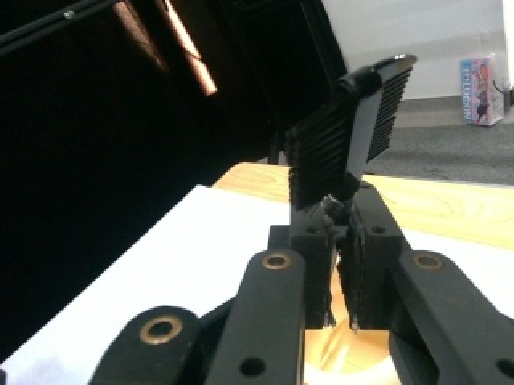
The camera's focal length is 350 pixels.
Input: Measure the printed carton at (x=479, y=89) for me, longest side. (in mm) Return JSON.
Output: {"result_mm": 255}
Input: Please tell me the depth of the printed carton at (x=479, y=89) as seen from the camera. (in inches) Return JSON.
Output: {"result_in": 51.6}
